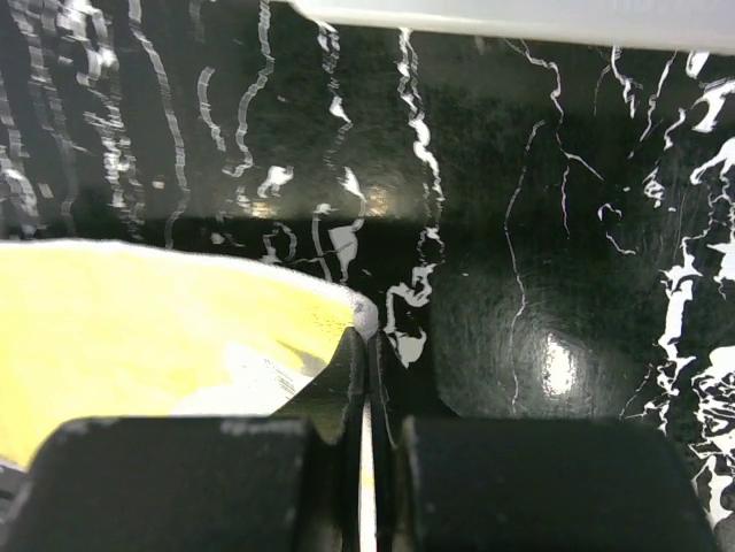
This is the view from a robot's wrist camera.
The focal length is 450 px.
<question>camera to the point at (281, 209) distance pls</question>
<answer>approximately 23.3 centimeters</answer>
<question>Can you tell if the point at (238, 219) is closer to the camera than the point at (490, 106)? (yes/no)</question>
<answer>no</answer>
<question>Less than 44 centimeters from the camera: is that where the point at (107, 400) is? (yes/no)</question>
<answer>yes</answer>
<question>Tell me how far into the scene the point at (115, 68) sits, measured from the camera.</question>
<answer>approximately 24.8 centimeters</answer>
